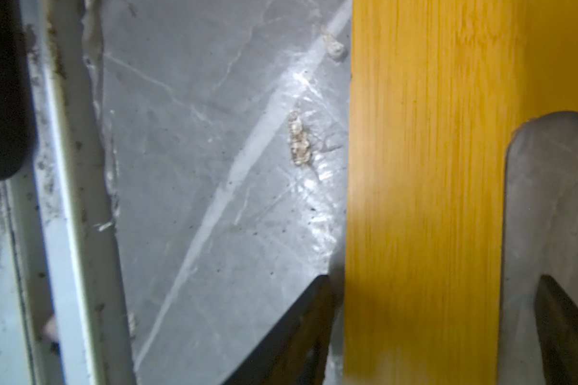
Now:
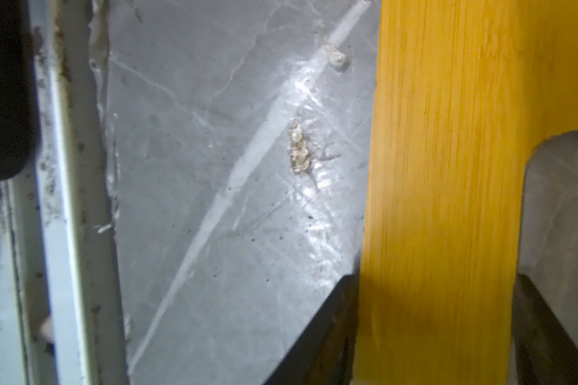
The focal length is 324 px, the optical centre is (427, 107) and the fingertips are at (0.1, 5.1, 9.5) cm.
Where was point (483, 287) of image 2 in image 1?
[469, 274]
